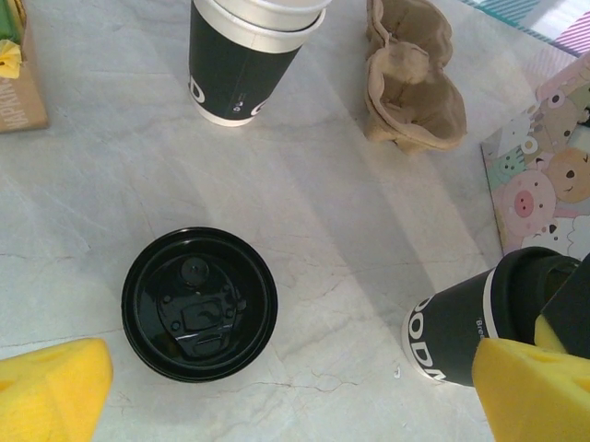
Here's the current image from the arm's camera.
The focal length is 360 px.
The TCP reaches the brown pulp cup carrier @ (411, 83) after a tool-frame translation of 12.4 cm right, 3.9 cm up and 32.2 cm forward.
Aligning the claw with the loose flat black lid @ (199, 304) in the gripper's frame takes 5.6 cm left and 7.2 cm down.
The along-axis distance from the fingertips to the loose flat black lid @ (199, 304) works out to 11.1 cm.
